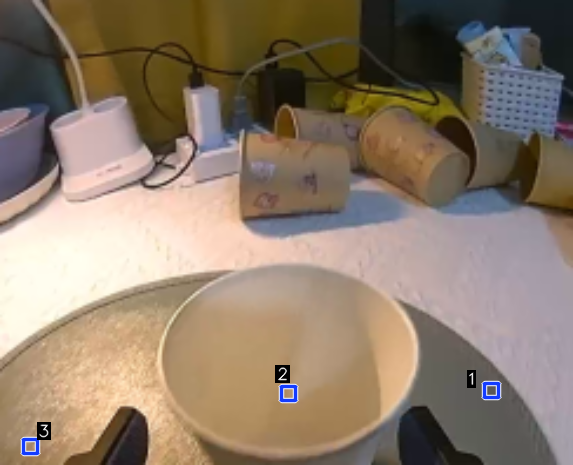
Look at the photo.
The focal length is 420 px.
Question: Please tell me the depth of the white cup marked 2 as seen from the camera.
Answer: The white cup marked 2 appears at a camera distance of 0.146 m.

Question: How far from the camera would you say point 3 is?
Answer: From where the picture was taken, point 3 is about 0.160 m away.

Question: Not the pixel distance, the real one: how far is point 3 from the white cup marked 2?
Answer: The real-world distance between point 3 and the white cup marked 2 is approximately 0.134 m.

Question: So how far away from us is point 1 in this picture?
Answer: The depth of point 1 is 0.184 m.

